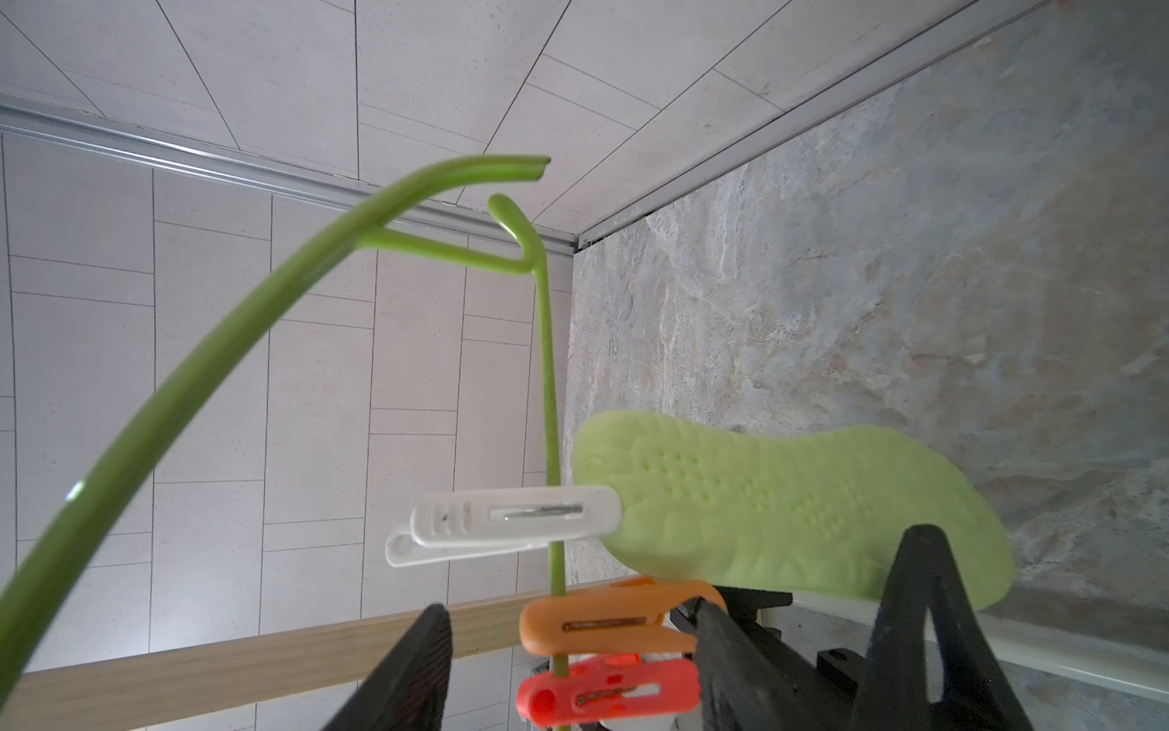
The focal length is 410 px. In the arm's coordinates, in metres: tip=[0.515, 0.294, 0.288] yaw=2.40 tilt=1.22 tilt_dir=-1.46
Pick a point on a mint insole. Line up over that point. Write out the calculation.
Mint insole: pixel (781, 513)
Spot straight below the gripper: (1036, 548)
Gap right in the picture ≈ -0.006 m
Gap up in the picture ≈ 0.019 m
Picture right, in the arm's axes = (cos(yaw), sin(yaw)) = (cos(2.40), sin(2.40)) = (-0.737, 0.675)
Picture up, in the arm's axes = (-sin(yaw), cos(yaw)) = (-0.675, -0.737)
Move = gap right · picture right + gap up · picture up = -0.006 · (-0.737, 0.675) + 0.019 · (-0.675, -0.737) = (-0.008, -0.018) m
New position = tip + move = (0.515, 0.294) + (-0.008, -0.018) = (0.507, 0.276) m
Distance to move = √((-0.008)² + (-0.018)²) = 0.01970 m
Lined up already (within 0.02 m)? 0.01970 < 0.02, so yes
